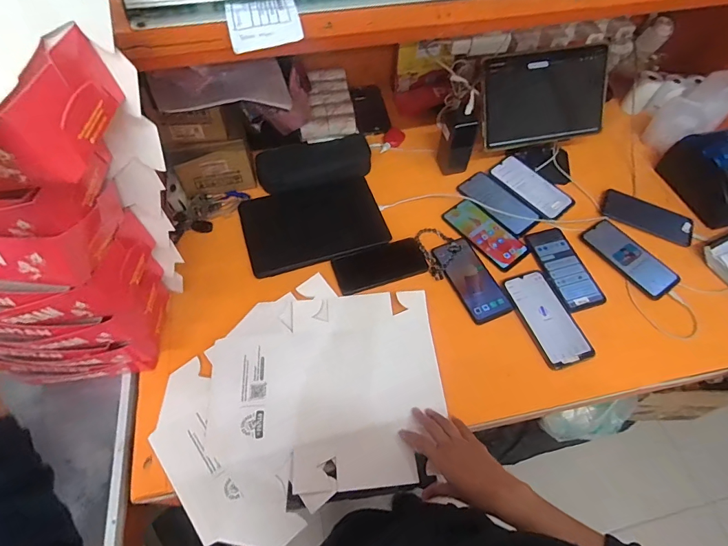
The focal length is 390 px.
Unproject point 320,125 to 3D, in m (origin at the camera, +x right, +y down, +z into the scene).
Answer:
(-0.090, -0.303, 0.806)

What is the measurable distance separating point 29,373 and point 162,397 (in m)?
0.17

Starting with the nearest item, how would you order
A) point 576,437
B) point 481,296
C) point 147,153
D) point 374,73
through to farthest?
1. point 147,153
2. point 481,296
3. point 374,73
4. point 576,437

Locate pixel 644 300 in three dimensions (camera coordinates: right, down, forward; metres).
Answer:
(0.481, 0.047, 0.673)

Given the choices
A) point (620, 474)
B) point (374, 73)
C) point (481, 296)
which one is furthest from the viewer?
point (620, 474)

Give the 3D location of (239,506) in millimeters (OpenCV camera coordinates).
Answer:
(-161, 303, 509)

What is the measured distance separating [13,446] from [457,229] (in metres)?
0.67

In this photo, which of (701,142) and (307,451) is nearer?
(307,451)

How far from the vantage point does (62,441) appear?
57.0 centimetres

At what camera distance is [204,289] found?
755 mm

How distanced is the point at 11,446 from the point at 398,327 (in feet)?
1.61

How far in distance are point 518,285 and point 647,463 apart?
45.01 inches

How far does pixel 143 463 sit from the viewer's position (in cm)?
54.7

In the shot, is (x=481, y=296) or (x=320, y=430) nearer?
(x=320, y=430)

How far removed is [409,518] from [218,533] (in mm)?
239

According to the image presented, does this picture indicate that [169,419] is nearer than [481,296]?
Yes

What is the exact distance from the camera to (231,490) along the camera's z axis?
52.0cm

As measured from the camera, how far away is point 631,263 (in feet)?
2.29

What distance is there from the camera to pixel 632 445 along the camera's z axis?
135.9 centimetres

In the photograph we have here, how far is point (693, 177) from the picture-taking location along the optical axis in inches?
30.45

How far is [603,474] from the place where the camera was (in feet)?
4.61

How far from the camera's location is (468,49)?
0.84 metres

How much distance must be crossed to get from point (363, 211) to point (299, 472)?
46.7 centimetres
